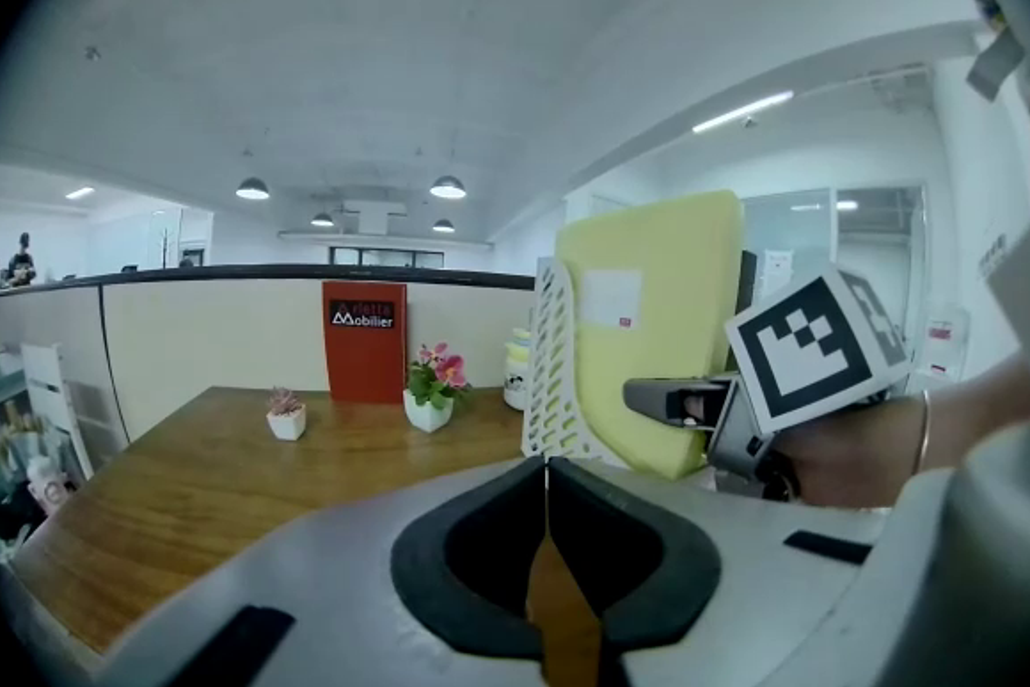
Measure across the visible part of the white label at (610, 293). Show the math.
Real size ≈ 5.6 cm
Endpoints: (610, 270), (610, 325)
Apparent size = 325 - 270 = 55 px
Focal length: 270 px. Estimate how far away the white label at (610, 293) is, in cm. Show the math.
Distance = focal length · real size / apparent size = 270 · 5.6 / 55 = 27.5 cm
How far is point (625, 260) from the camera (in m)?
0.250
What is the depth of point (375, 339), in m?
0.483
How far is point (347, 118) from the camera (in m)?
2.620
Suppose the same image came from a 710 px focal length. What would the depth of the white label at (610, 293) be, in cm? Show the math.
Distance = focal length · real size / apparent size = 710 · 5.6 / 55 = 72.3 cm
